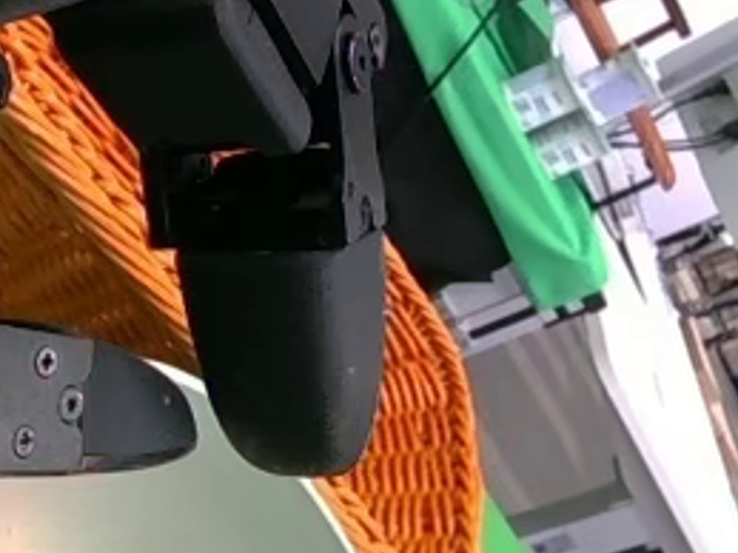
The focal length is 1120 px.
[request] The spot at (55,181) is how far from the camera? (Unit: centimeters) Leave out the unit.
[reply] 29
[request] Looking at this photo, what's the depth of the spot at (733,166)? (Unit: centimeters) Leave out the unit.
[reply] 145
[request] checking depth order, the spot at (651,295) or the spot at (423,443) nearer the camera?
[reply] spot at (423,443)
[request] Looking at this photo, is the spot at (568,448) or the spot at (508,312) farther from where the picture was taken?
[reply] spot at (568,448)
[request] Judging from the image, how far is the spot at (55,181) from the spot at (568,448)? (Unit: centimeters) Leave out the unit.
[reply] 113
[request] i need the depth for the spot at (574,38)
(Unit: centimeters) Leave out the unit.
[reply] 121
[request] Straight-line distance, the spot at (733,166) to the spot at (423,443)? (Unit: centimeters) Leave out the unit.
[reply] 106
